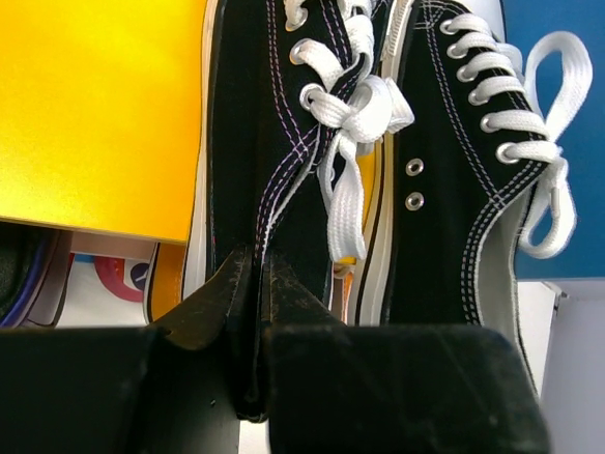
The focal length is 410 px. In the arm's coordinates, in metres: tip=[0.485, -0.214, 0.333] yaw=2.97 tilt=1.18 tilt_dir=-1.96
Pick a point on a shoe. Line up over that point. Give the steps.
Shoe: at (295, 24)
Going straight down, the gripper lands at: (260, 255)
Offset right in the image ≈ -0.001 m
Offset up in the image ≈ 0.077 m
Image right, in the arm's axes = (cos(yaw), sin(yaw)) = (cos(2.97), sin(2.97)) = (-0.985, 0.171)
Image up, in the arm's axes = (-sin(yaw), cos(yaw)) = (-0.171, -0.985)
Move = offset right · image right + offset up · image up = -0.001 · (-0.985, 0.171) + 0.077 · (-0.171, -0.985) = (-0.012, -0.076) m
Goal = tip + move = (0.485, -0.214) + (-0.012, -0.076) = (0.473, -0.290) m
Distance to move = √((-0.012)² + (-0.076)²) = 0.077 m
Lined up to begin with (within 0.02 m)? 0.077 ≥ 0.02, so no
